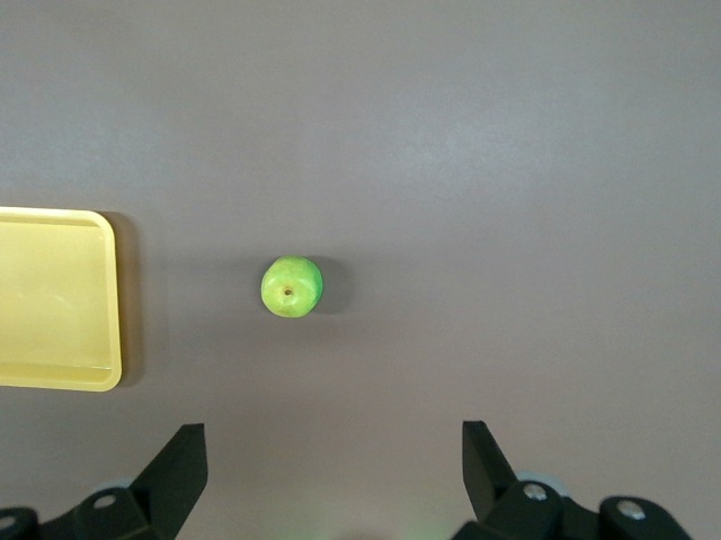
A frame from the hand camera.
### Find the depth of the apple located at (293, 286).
Around 54.7cm

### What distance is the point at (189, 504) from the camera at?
Around 13.3cm

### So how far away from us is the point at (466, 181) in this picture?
Around 58.0cm

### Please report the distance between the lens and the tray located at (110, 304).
Around 60.6cm

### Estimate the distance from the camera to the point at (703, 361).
Around 60.2cm

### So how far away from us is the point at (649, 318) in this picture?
Around 59.7cm

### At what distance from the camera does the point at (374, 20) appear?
Around 55.3cm

